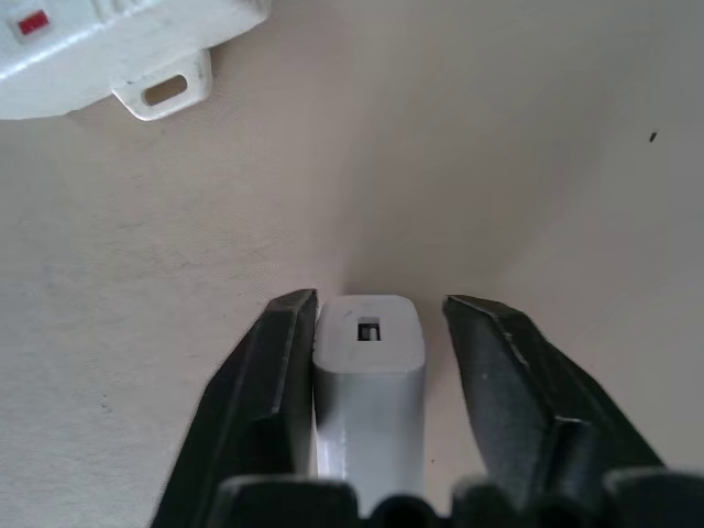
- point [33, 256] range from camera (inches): 4.4
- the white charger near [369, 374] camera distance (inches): 3.2
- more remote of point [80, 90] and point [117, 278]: point [117, 278]
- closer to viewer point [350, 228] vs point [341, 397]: point [341, 397]
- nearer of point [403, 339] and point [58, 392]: point [403, 339]
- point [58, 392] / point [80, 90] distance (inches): 3.3
